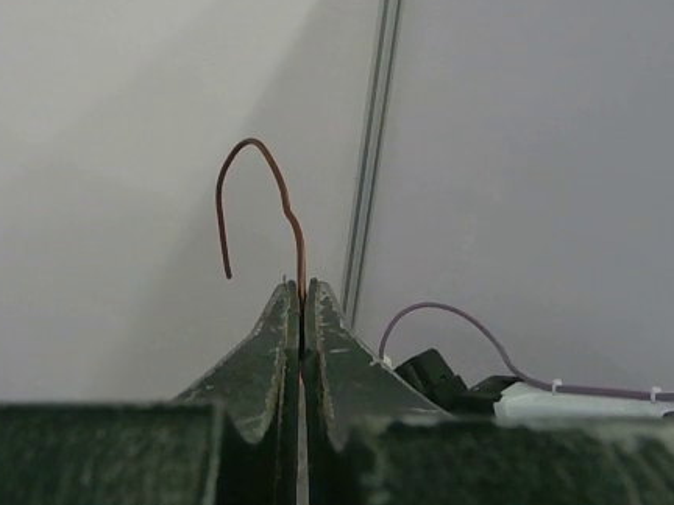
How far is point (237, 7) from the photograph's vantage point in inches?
30.88

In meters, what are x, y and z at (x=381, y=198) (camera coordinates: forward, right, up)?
(1.097, 0.078, 0.098)

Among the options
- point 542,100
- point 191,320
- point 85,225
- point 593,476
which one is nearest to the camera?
point 593,476

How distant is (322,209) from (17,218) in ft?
1.680

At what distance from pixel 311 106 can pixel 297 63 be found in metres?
0.079

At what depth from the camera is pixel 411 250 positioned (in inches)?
42.56

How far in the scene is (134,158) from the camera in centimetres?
76.1

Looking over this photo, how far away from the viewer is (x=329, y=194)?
3.481 ft

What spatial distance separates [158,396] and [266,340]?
90.8 centimetres

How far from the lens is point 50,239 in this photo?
28.31 inches

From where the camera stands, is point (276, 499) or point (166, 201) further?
point (166, 201)

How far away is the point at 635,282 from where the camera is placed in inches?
32.69

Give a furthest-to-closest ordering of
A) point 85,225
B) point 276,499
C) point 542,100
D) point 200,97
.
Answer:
point 542,100
point 200,97
point 85,225
point 276,499

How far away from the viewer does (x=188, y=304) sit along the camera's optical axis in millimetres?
922

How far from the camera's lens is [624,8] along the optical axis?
75.1 centimetres

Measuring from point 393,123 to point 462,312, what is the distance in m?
0.337

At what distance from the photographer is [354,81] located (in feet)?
3.278

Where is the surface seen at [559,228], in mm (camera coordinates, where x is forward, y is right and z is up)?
(884, 317, 36)

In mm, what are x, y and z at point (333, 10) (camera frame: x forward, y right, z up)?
(906, -6, 368)

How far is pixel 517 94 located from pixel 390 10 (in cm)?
25.8

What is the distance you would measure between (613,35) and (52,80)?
2.228ft

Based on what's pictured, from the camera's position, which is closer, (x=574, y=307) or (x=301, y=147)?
(x=574, y=307)
